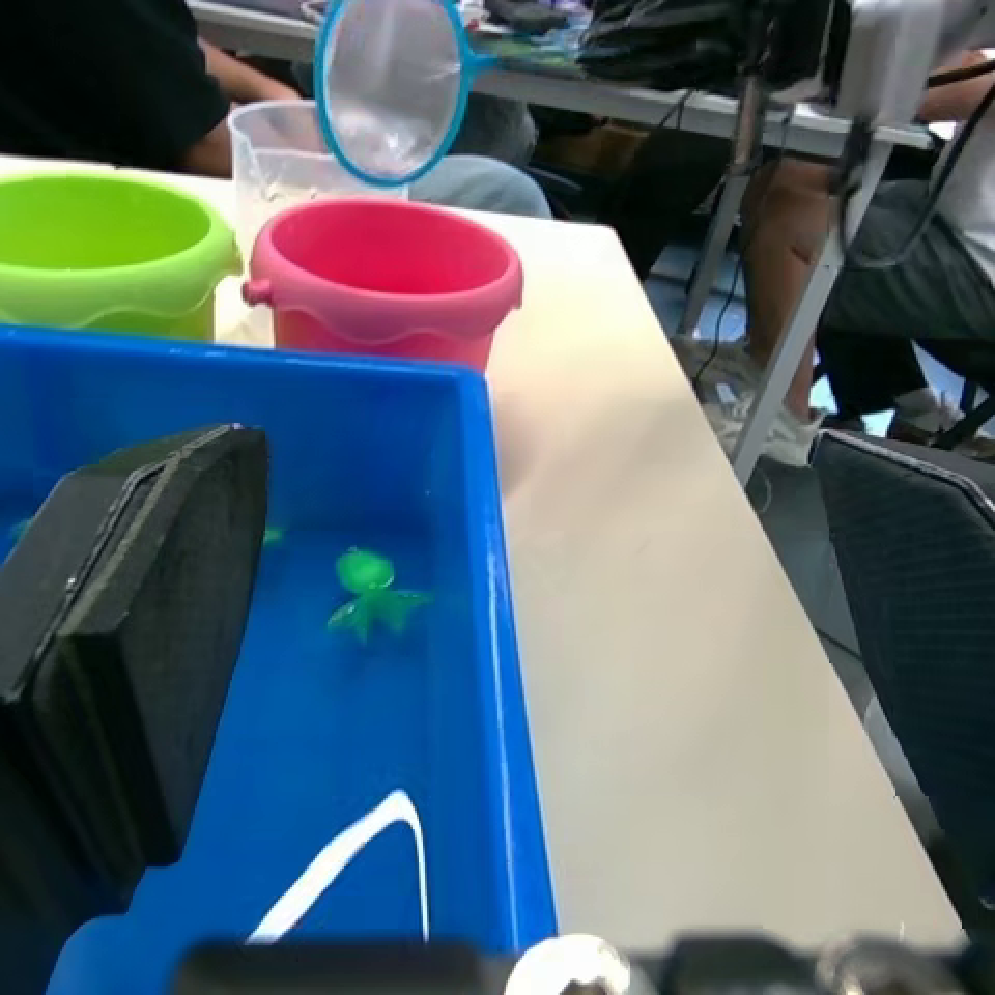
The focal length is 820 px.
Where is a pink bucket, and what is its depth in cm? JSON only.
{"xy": [384, 270], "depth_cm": 39.5}
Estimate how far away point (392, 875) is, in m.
0.213
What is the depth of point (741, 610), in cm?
34.9
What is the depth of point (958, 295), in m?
1.293
